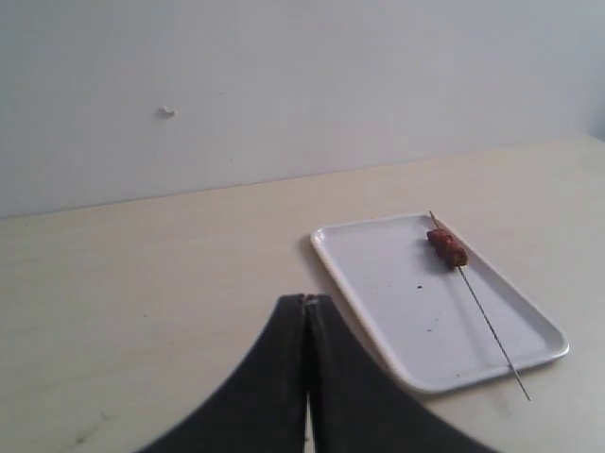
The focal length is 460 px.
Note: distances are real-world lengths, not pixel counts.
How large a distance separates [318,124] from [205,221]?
226 mm

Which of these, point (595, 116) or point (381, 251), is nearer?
point (381, 251)

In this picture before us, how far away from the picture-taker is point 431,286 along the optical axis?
52.2 centimetres

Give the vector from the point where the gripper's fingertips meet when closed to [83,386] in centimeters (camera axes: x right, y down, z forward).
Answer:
(-18.0, 11.7, 26.6)

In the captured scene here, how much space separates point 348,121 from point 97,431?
52.2cm

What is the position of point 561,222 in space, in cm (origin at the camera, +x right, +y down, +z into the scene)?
(36.9, 2.4, 66.7)

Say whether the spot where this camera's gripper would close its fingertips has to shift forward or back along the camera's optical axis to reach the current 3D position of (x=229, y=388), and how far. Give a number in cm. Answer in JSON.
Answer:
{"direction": "back", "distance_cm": 4.4}

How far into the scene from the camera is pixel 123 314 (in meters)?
0.46

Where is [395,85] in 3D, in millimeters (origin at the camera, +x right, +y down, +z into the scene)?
(145, -184, 716)

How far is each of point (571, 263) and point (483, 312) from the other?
0.17 m

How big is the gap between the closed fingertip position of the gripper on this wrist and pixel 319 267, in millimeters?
422

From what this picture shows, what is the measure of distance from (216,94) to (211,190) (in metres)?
0.14

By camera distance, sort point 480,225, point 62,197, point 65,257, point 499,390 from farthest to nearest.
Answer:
point 480,225 > point 62,197 > point 65,257 > point 499,390

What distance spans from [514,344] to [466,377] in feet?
0.26

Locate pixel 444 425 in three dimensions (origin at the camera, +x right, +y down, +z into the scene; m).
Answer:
(0.020, 0.030, 0.065)

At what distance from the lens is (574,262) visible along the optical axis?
0.58 meters

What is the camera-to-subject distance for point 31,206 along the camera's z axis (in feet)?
1.93

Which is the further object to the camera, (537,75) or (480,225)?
(537,75)

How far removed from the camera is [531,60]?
800 millimetres

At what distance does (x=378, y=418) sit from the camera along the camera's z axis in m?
0.07

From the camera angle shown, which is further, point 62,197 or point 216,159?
point 216,159

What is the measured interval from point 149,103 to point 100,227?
16.6 cm

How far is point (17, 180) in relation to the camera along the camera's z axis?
566 millimetres

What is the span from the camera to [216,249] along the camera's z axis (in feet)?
1.82

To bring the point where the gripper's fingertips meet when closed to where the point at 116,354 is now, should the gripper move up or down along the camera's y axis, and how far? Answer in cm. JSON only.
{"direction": "down", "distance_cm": 10.0}

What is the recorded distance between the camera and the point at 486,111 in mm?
824

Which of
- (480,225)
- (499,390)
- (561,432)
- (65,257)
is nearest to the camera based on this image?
(561,432)
